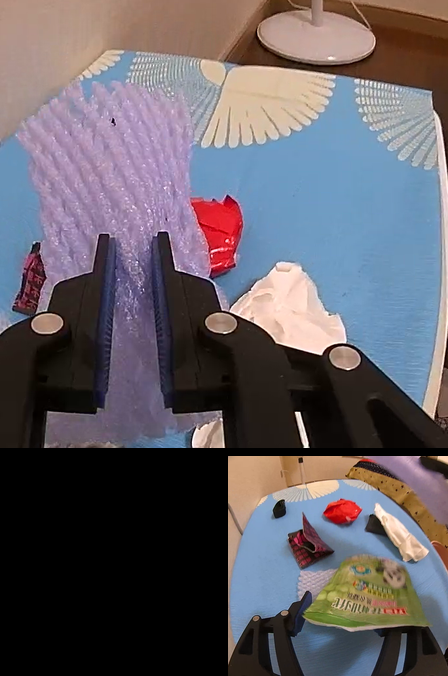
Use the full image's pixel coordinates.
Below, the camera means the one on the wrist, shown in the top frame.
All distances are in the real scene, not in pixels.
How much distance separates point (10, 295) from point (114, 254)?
0.725 ft

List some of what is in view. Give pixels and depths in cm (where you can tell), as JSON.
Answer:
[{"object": "purple foam net", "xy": [115, 180]}, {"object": "blue table", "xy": [362, 245], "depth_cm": 31.1}]

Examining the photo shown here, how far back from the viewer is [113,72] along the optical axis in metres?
0.489

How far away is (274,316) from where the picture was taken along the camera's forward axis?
244mm

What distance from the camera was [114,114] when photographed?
0.162m

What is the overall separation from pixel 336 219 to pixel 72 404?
11.46 inches

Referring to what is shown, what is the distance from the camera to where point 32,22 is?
15.10 inches

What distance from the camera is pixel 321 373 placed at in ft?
0.249

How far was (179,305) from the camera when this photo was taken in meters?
0.093

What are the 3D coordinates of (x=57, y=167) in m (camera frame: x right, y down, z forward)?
(-0.063, -0.021, 0.144)

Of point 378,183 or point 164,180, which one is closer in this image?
point 164,180

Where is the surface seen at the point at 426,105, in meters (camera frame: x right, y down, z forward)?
(0.240, -0.121, 0.409)

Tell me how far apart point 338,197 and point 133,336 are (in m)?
0.267

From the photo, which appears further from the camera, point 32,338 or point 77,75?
point 77,75

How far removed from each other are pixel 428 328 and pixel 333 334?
7.5 centimetres

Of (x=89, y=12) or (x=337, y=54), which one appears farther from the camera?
(x=337, y=54)

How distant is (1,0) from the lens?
0.329m

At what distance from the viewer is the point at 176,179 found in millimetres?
151
